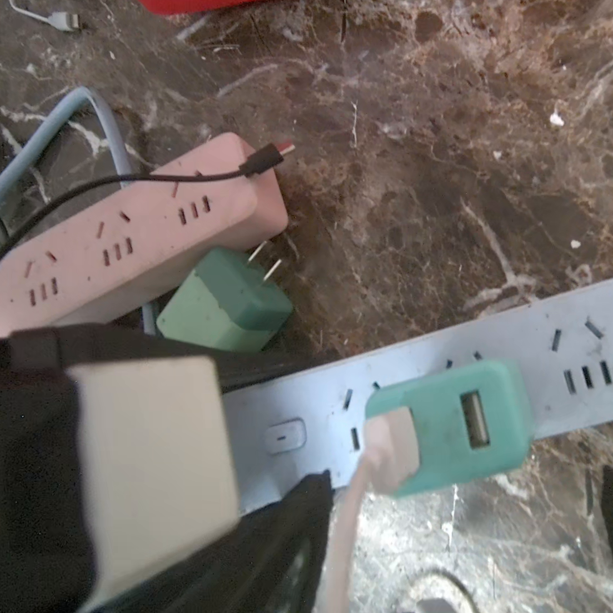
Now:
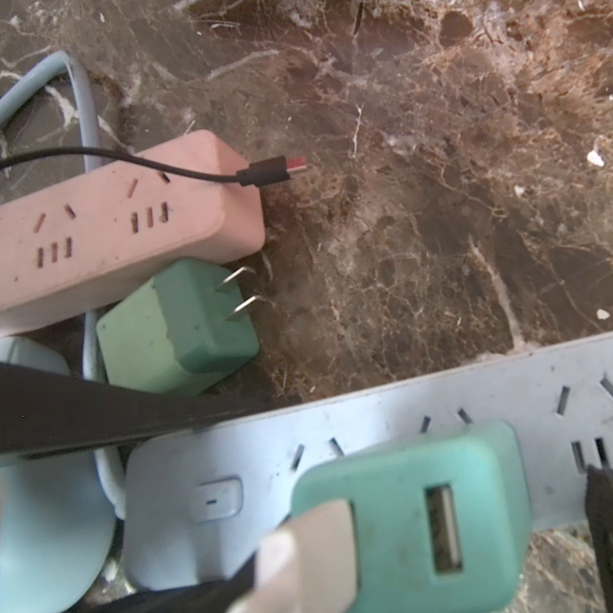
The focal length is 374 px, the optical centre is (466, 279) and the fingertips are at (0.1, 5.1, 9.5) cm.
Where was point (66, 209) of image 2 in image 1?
[121, 215]
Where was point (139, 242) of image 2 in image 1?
[189, 231]
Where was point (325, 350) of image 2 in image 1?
[352, 309]
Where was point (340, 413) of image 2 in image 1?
[379, 363]
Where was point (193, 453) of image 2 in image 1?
[261, 403]
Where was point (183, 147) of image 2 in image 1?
[211, 149]
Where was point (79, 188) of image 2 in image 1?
[129, 196]
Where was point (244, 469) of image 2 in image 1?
[304, 412]
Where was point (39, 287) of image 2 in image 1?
[109, 281]
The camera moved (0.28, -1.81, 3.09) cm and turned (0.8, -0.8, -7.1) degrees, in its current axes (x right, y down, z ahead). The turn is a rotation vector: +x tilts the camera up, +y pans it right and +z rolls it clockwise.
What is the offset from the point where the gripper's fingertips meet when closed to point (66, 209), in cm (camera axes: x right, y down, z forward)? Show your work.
Match in image 1: (121, 215)
Lens distortion: small
With the camera's turn undone = (121, 215) rotated by (-0.8, 0.8, 7.1) degrees = (142, 180)
Disparity in x = 142 - 66 = 76 px
Pixels from centre = 142 - 466 = -324 px
Depth = (focal length × move right - pixels from centre × move ahead) / disparity = (374 × 0.28 - (-324) × 3.09) / 76 = (104.72 - (-1001.16)) / 76 = 1105.88 / 76 = 14.6 cm
Right of the camera ≈ -15.7 cm
Down from the camera ≈ -2.5 cm
From the fingertips = (right, down, depth) - fingertips = (-15.7, -2.5, 14.6) - (0.1, 5.1, 9.5) = (-15.8, -7.6, 5.1) cm
Between the fingers? no
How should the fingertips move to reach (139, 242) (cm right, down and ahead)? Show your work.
Match in image 1: (189, 231)
Lens distortion: small
With the camera's turn undone = (189, 231) rotated by (-0.8, 0.8, 7.1) degrees = (205, 204)
Disparity in x = 205 - 139 = 66 px
Pixels from centre = 205 - 466 = -261 px
Depth = (focal length × move right - pixels from centre × move ahead) / disparity = (374 × 0.28 - (-261) × 3.09) / 66 = (104.72 - (-806.49)) / 66 = 911.21 / 66 = 13.8 cm
Right of the camera = (x - centre x) × depth / focal length = (139 - 466) × 13.8 / 374 = -12.1 cm
Down from the camera = (y - centre y) × depth / focal length = (242 - 279) × 13.8 / 374 = -1.4 cm
From the fingertips = (right, down, depth) - fingertips = (-12.1, -1.4, 13.8) - (0.1, 5.1, 9.5) = (-12.2, -6.5, 4.3) cm
Between the fingers? no
